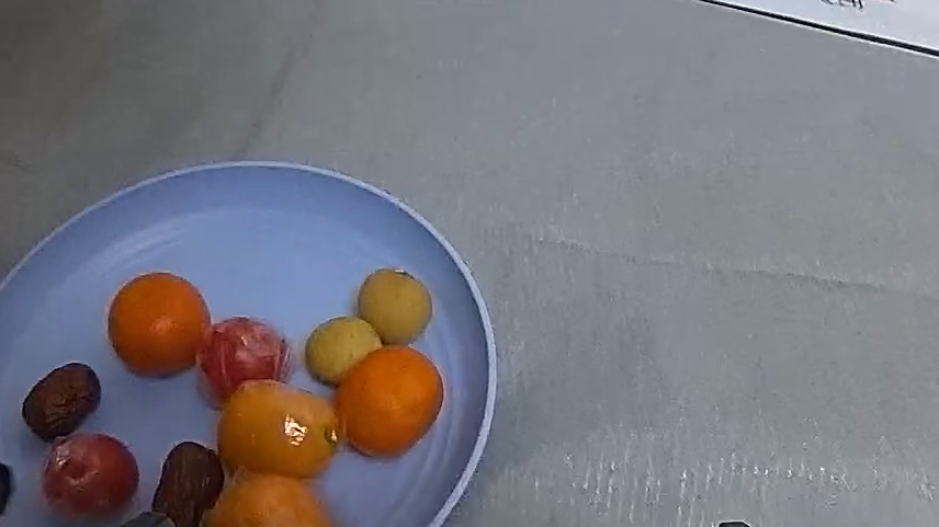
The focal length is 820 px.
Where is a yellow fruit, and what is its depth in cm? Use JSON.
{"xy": [394, 302], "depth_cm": 29.2}
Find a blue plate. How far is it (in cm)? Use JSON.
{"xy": [278, 243], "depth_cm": 32.6}
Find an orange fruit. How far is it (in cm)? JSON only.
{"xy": [156, 322], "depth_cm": 28.6}
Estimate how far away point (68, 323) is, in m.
0.31
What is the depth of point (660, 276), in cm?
33.2
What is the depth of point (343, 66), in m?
0.42
